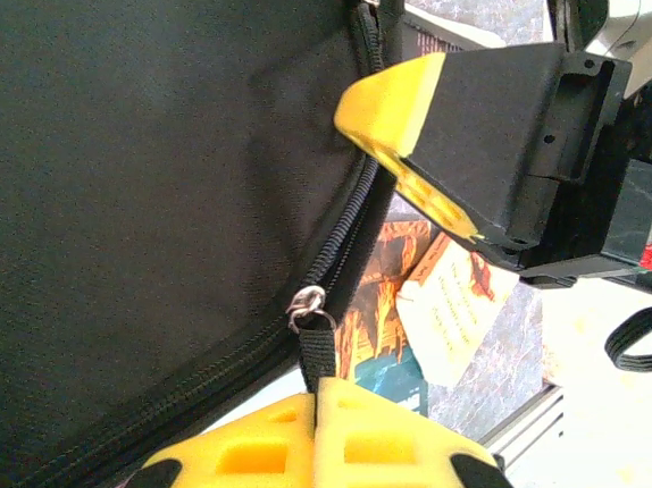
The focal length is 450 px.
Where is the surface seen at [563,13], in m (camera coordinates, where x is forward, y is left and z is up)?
(0.180, -0.095, 0.092)

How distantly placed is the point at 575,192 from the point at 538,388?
0.606 metres

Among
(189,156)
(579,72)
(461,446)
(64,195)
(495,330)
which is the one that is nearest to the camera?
(461,446)

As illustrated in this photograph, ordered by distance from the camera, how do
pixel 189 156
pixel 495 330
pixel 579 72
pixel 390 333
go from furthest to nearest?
1. pixel 495 330
2. pixel 390 333
3. pixel 189 156
4. pixel 579 72

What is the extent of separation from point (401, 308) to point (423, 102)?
266 mm

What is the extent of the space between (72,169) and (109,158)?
0.046 ft

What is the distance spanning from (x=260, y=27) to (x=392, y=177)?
9.4 cm

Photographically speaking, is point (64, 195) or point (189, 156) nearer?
point (64, 195)

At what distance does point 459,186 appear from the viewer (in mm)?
133

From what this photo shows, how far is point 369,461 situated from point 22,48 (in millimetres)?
165

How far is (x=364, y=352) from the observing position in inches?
14.10

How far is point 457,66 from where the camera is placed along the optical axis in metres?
0.137

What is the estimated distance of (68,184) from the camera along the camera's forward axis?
0.157 metres

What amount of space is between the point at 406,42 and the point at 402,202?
13.6 cm

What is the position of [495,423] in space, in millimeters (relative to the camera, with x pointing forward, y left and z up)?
(561, -211, -224)

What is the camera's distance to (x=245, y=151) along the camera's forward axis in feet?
0.659

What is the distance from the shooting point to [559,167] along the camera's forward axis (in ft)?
0.444

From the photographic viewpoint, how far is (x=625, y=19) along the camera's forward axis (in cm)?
15.2

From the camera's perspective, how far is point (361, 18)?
0.734 ft

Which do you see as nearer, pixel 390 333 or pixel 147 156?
pixel 147 156

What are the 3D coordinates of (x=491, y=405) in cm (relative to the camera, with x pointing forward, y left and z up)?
(54.9, -20.1, -19.7)

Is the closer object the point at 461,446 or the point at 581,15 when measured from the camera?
the point at 461,446

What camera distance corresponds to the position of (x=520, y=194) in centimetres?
13.5
